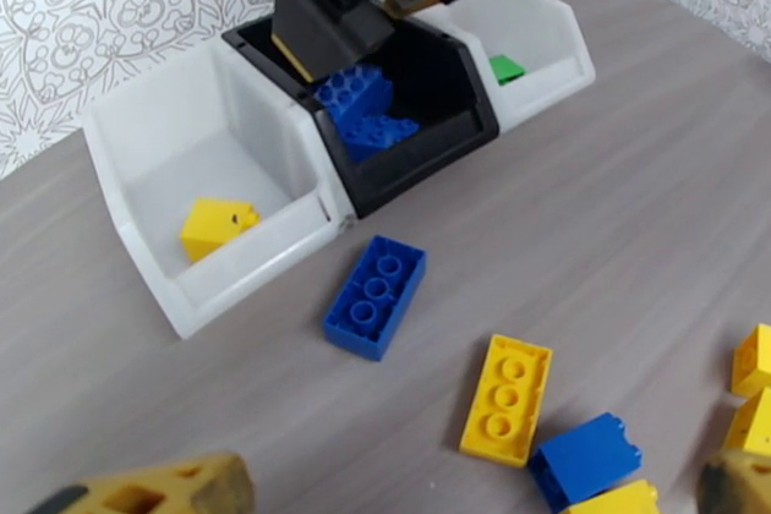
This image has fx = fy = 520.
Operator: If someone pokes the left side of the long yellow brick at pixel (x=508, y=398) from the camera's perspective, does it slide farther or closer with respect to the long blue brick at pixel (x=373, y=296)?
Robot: farther
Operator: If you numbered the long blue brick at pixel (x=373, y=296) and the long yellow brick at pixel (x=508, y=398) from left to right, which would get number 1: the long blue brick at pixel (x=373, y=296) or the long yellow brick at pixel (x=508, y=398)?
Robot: the long blue brick
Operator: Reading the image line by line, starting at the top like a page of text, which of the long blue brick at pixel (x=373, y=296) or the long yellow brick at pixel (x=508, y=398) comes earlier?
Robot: the long blue brick
